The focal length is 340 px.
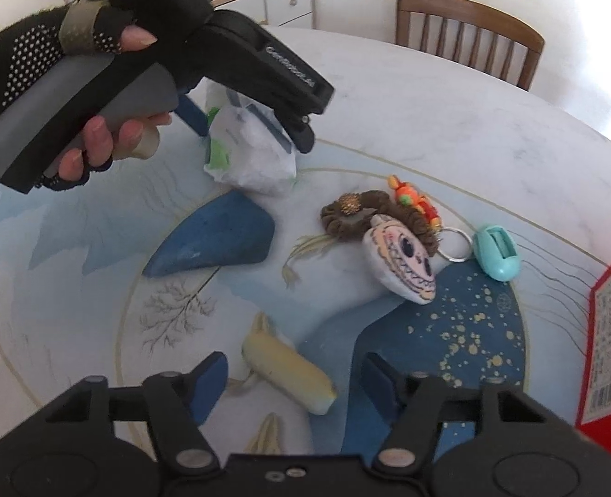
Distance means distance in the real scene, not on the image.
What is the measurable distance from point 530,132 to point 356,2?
0.95 meters

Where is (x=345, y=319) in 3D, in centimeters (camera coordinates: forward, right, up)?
(18.7, 2.2, -3.9)

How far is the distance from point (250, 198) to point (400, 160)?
12.6 centimetres

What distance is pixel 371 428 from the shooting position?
15.0 cm

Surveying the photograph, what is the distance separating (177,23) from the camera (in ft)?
0.43

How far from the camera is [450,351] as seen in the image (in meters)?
0.17

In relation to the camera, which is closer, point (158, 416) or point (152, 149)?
point (158, 416)

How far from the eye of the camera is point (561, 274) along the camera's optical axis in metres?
0.20

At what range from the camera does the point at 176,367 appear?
171mm

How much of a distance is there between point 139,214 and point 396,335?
0.667 ft

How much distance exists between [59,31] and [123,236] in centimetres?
15.9

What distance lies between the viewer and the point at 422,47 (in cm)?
90.4

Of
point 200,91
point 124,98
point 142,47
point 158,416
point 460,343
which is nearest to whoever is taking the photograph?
point 158,416

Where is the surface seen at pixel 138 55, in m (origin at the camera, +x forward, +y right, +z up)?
(0.135, -0.081, 0.098)

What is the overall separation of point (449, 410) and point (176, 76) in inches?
7.78

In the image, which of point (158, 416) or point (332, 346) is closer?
point (158, 416)

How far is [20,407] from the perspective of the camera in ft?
0.48

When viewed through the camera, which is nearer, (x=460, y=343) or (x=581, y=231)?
(x=460, y=343)

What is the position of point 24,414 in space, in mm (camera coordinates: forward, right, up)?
(146, -182, -102)

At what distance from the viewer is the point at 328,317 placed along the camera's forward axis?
0.616ft

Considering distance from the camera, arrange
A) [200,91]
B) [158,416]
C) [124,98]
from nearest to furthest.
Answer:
1. [158,416]
2. [124,98]
3. [200,91]

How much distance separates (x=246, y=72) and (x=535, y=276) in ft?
0.73

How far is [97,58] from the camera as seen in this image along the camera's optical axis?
0.12 meters
